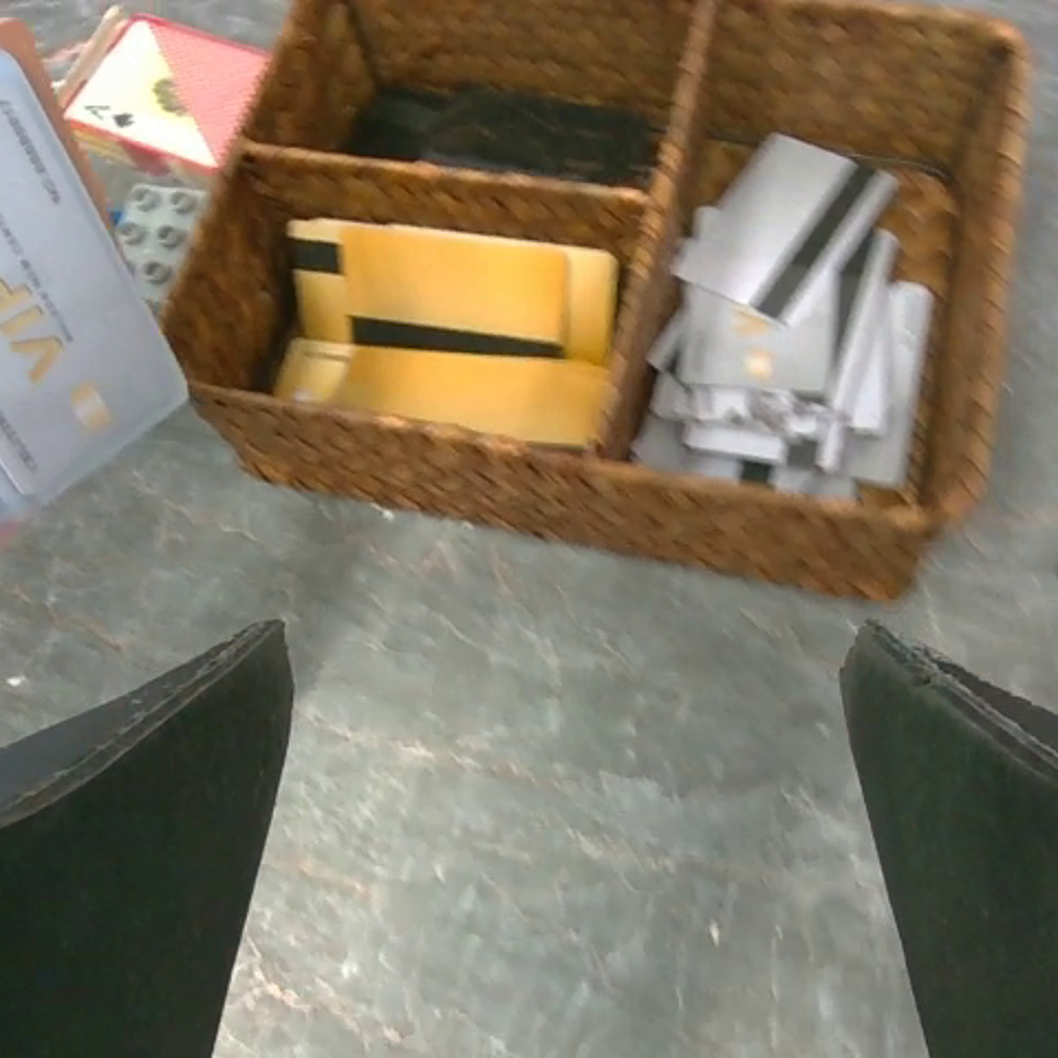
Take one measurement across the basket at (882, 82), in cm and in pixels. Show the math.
Real span ≈ 26.2 cm
Opposite edges: (212, 205), (1004, 318)
Span in pixels = √((1004 − 212)² + (318 − 205)²) = 800 px
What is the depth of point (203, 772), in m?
0.112
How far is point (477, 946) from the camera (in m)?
0.310
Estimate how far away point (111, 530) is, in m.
0.371
